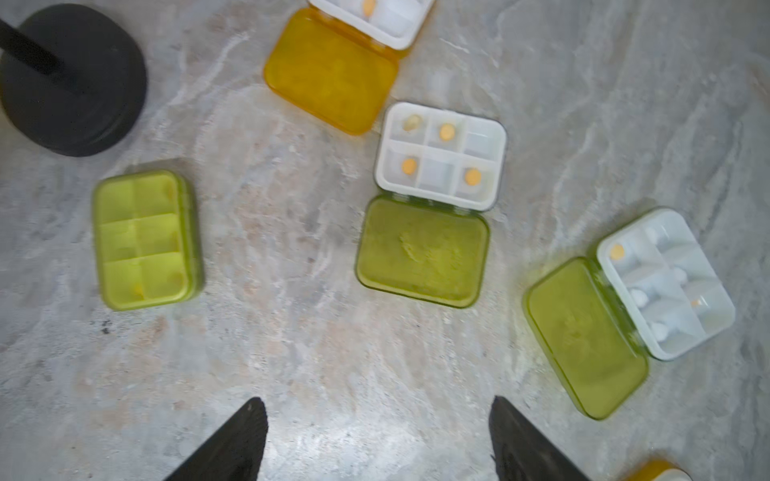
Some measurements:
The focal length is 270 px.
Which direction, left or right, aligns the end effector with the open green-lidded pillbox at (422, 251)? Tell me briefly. Right.
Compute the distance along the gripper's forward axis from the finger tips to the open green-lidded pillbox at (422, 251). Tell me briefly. 13.8 cm forward.
